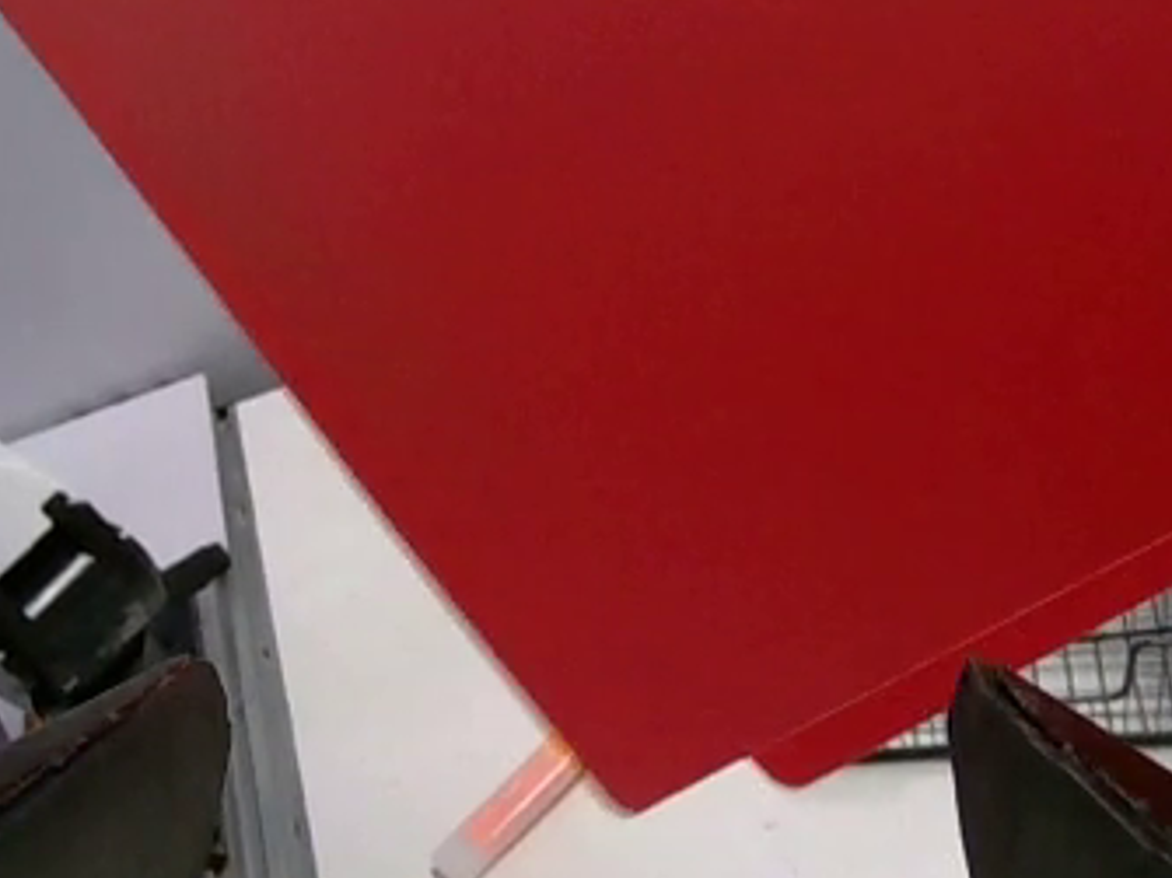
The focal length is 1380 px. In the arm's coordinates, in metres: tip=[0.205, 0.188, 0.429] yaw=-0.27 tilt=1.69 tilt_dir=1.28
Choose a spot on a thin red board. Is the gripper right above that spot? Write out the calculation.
Thin red board: pixel (844, 169)
Going straight down, the gripper lands: below the picture
Gap right in the picture: about 0.035 m
Gap up in the picture: about 0.067 m
Picture right, in the arm's axes = (cos(yaw), sin(yaw)) = (cos(-0.27), sin(-0.27)) = (0.964, -0.267)
Picture up, in the arm's axes = (-sin(yaw), cos(yaw)) = (0.267, 0.964)
Move = gap right * picture right + gap up * picture up = 0.035 * (0.964, -0.267) + 0.067 * (0.267, 0.964) = (0.052, 0.055) m
Target = tip + move = (0.205, 0.188) + (0.052, 0.055) = (0.257, 0.243) m
Length of the move = sqrt(0.052^2 + 0.055^2) = 0.076 m
Lined up (within 0.02 m)? 0.076 >= 0.02, so no
